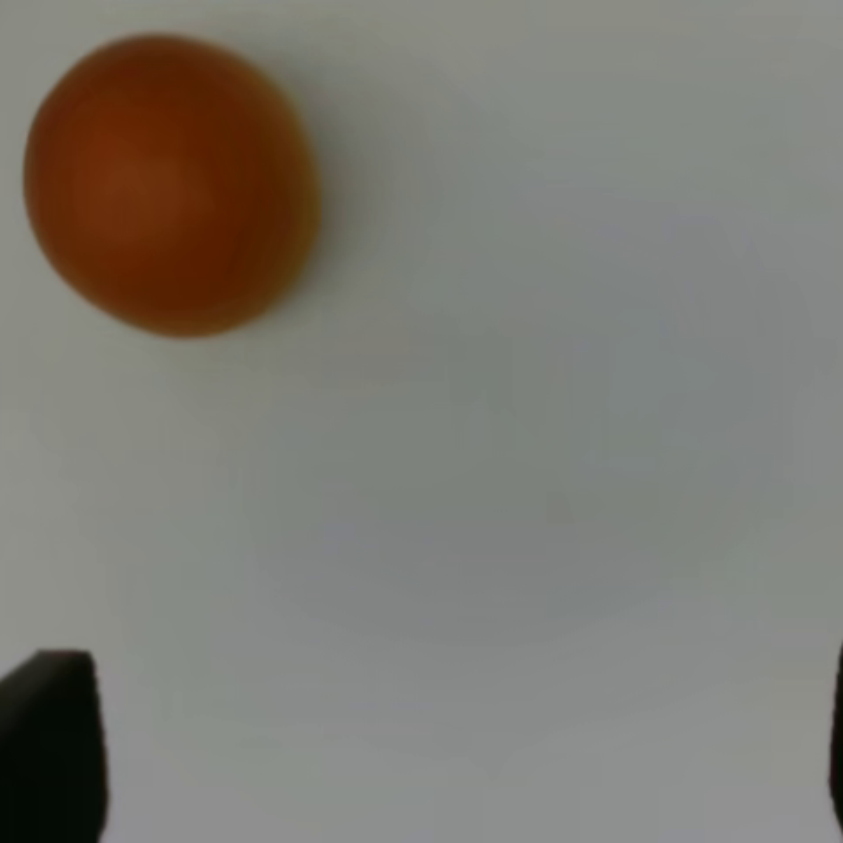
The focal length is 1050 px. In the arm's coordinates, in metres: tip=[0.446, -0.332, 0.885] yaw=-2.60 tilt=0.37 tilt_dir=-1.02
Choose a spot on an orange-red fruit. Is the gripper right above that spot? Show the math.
Orange-red fruit: pixel (171, 176)
Going straight down, the gripper lands at: (450, 529)
Gap right in the picture ≈ -0.060 m
Gap up in the picture ≈ 0.081 m
Picture right, in the arm's axes = (cos(yaw), sin(yaw)) = (cos(-2.60), sin(-2.60)) = (-0.857, -0.516)
Picture up, in the arm's axes = (-sin(yaw), cos(yaw)) = (0.516, -0.857)
Move = gap right * picture right + gap up * picture up = -0.060 * (-0.857, -0.516) + 0.081 * (0.516, -0.857) = (0.093, -0.038) m
Target = tip + move = (0.446, -0.332) + (0.093, -0.038) = (0.539, -0.370) m
Distance to move = sqrt(0.093^2 + (-0.038)^2) = 0.100 m
Lined up (within 0.02 m)? 0.100 >= 0.02, so no
